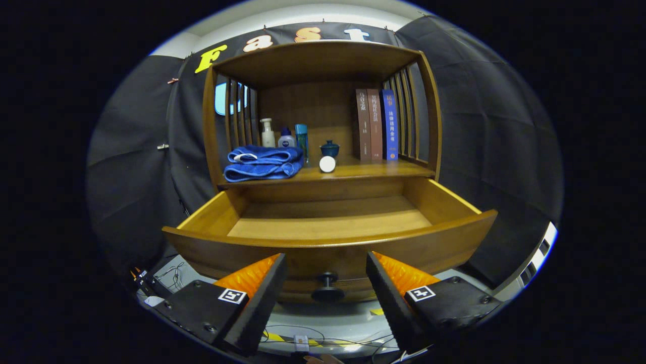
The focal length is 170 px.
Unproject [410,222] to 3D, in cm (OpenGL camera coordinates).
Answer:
(19.7, -9.1, -34.5)

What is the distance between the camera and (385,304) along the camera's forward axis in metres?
0.073

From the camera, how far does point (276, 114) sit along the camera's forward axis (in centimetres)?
60.1

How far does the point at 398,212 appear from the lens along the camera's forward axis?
39.4 centimetres

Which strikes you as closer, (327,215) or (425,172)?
(425,172)

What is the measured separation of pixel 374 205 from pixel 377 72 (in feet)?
1.745

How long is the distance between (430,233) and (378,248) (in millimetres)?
55

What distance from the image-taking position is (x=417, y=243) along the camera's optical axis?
0.443 ft

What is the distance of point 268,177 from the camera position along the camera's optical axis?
1.144 feet

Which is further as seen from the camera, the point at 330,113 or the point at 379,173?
the point at 330,113

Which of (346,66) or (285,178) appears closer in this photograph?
(285,178)

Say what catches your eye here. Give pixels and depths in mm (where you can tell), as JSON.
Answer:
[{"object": "desk", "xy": [374, 171], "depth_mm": 369}, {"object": "white pump bottle", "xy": [267, 133], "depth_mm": 510}, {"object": "slim teal bottle", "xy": [302, 139], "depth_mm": 512}, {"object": "dark blue lidded cup", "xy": [330, 148], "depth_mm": 534}, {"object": "drawer knob", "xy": [327, 285]}, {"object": "folded blue towel", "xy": [263, 158], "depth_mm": 362}]

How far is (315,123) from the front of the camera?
0.618 metres

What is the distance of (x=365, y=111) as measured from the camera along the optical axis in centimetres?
44.7

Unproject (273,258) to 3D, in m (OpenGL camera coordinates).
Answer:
(-0.047, -0.069, -0.127)

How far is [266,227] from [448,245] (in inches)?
14.48

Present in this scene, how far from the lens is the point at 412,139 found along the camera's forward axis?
439 mm

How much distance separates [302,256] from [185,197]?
1.436 meters
